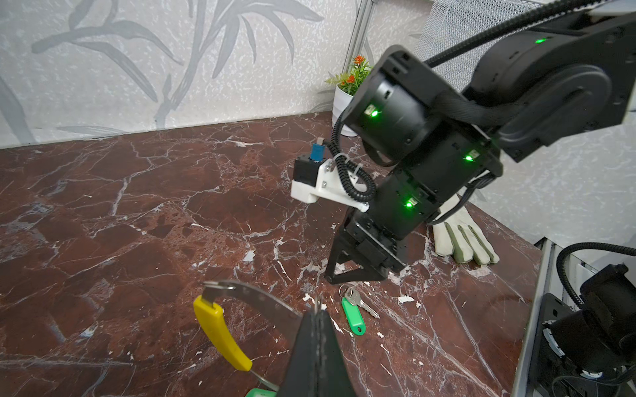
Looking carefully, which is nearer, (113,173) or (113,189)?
(113,189)

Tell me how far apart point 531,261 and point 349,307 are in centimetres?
45.3

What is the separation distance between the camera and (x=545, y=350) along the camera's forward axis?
0.33 m

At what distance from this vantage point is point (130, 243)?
11.79 inches

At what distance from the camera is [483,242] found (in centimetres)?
46.1

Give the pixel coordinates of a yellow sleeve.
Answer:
(222,335)

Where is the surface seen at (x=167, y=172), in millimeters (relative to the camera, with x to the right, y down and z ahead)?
(-273, -42, 407)

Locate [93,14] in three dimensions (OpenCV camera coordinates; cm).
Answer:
(-37.3, -28.7, 37.2)

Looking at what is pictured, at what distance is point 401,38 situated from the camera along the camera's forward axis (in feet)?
2.20

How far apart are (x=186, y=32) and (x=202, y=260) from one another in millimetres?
449

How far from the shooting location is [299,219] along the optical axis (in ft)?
1.33

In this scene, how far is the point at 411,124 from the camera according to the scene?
17.0 centimetres

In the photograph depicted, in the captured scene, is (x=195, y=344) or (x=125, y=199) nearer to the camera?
(x=195, y=344)

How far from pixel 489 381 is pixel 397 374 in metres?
0.13

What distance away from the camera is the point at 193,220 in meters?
0.35

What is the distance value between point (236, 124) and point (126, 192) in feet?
0.99

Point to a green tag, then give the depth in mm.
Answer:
[353,313], 303 mm

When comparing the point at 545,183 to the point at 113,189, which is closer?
the point at 113,189

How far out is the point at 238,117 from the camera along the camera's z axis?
2.125 feet
